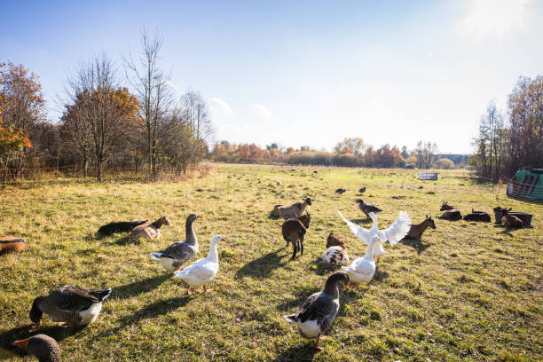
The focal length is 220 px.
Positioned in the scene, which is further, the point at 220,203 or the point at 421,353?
the point at 220,203

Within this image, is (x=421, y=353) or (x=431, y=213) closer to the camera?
(x=421, y=353)

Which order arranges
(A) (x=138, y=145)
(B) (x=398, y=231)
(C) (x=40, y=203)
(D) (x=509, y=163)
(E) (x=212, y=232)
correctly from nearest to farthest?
(B) (x=398, y=231)
(E) (x=212, y=232)
(C) (x=40, y=203)
(A) (x=138, y=145)
(D) (x=509, y=163)

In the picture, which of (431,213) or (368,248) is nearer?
(368,248)

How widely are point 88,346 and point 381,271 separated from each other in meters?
7.21

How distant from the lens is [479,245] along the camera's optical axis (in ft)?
29.6

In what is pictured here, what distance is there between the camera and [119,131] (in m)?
23.3

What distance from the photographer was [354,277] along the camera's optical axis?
218 inches

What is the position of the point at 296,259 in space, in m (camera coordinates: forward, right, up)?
(7.36, 0.84, -2.62)

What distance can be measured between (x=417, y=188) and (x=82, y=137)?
36995mm

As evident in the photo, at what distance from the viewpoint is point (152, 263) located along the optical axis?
21.9 ft

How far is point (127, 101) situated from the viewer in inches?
1113

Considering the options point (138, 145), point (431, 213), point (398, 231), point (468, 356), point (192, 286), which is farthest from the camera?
point (138, 145)

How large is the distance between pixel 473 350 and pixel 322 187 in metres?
19.9

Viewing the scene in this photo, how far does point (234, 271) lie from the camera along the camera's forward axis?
21.3ft

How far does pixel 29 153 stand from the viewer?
66.5 ft

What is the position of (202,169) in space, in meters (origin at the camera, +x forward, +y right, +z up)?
(33.06, -10.30, 1.79)

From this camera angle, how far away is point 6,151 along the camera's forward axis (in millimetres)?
15766

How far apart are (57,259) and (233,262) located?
5132 mm

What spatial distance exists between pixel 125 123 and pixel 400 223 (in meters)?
27.5

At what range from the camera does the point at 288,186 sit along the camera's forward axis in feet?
74.4

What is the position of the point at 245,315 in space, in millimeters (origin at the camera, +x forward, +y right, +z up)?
(4797, -569, -2923)

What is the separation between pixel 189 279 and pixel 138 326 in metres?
1.17
